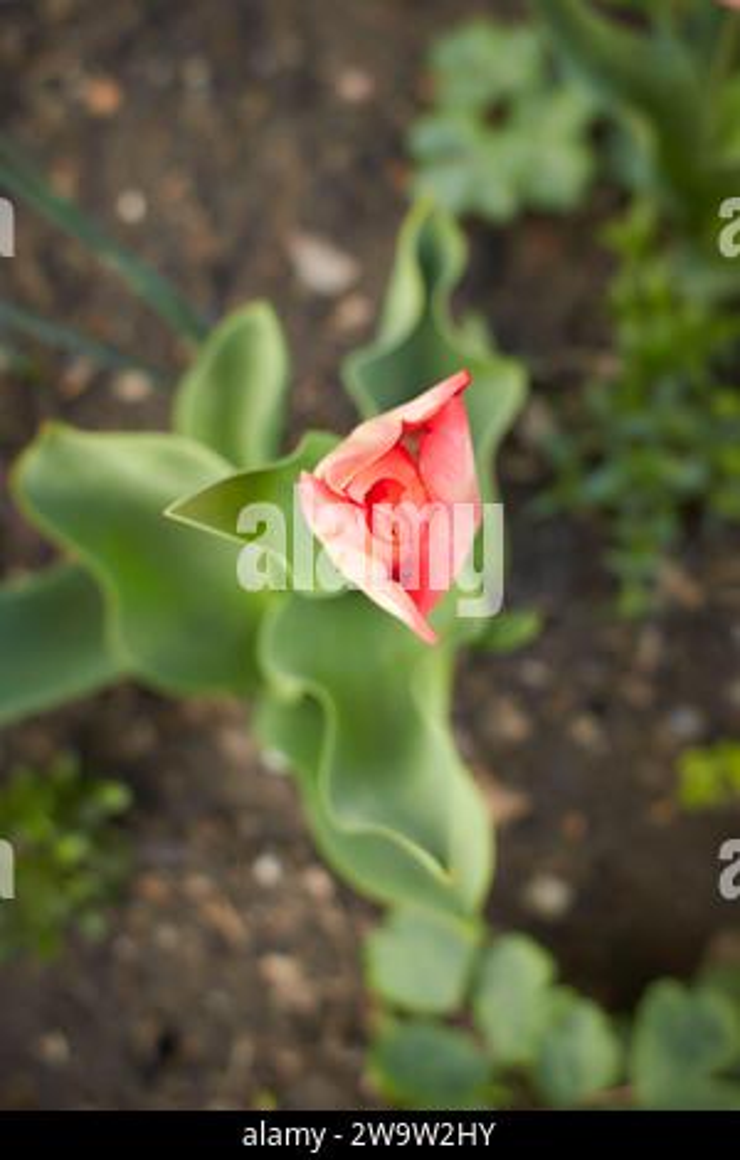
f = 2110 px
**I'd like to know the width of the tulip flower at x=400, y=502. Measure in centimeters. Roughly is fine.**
Maybe 5 centimeters.

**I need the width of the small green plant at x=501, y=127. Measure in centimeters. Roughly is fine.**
Close to 7 centimeters.

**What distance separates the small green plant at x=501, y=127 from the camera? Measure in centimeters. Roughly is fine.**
The small green plant at x=501, y=127 sits about 82 centimeters away.

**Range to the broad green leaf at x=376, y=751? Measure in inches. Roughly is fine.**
Roughly 23 inches from the viewpoint.

